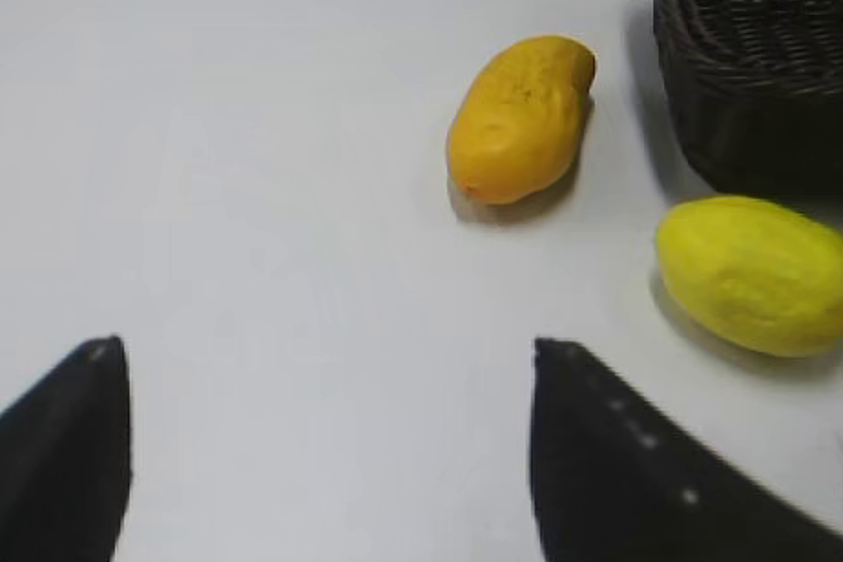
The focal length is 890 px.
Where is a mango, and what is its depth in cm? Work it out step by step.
Location: (522, 115)
Edges: (462, 103), (581, 137)
Apparent span = sqrt((581 - 462)**2 + (137 - 103)**2) = 124 px
True span ~ 6.3 cm
Distance = focal length * true span / apparent span = 890 * 6.3 / 124 = 45.2 cm
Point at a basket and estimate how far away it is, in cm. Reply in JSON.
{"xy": [774, 28], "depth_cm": 55.8}
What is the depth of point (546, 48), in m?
0.494
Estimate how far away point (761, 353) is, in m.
0.403
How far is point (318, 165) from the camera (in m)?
0.504
